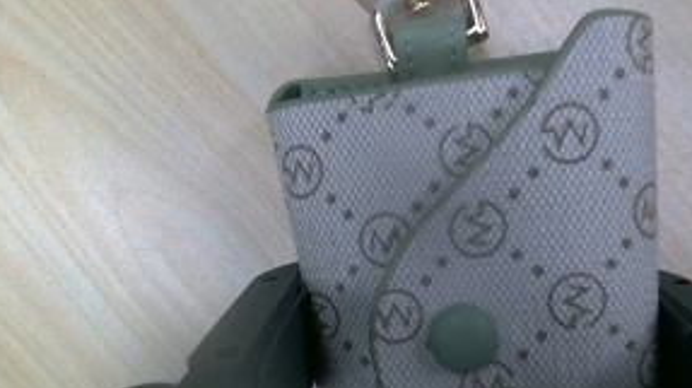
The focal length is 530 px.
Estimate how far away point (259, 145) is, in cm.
10.7
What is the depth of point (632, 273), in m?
0.069
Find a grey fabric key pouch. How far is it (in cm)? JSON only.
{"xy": [478, 328], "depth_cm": 6.9}
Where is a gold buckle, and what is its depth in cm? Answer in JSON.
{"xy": [476, 13], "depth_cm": 8.8}
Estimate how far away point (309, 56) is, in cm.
10.2
